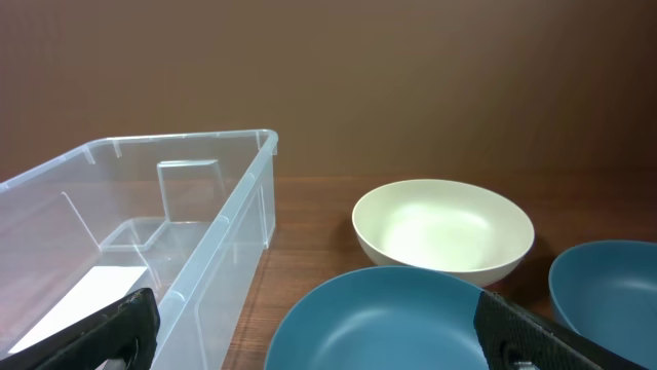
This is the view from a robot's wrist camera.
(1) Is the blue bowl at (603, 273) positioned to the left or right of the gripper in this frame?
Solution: right
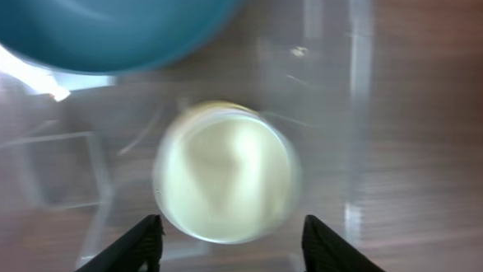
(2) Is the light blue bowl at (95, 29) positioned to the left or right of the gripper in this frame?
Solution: left
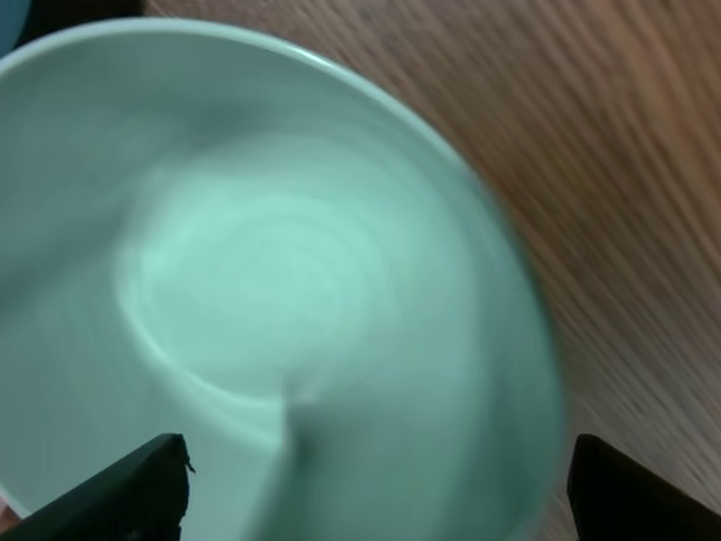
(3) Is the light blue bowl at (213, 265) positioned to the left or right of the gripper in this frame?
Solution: left
